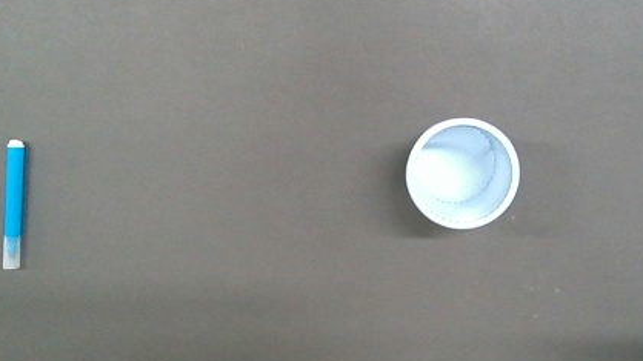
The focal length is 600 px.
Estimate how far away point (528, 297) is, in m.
0.587
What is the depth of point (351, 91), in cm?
57.1
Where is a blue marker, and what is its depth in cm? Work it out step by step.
Pixel: (14, 148)
Opposite edges: (12, 268), (16, 140)
Size in the image = √((16 - 12)² + (268 - 140)²) = 128 px
Physical size ≈ 13.4 cm
Distance from the camera = focal length × physical size / size in the image = 600 × 13.4 / 128 = 62.8 cm
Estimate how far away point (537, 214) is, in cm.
57.6
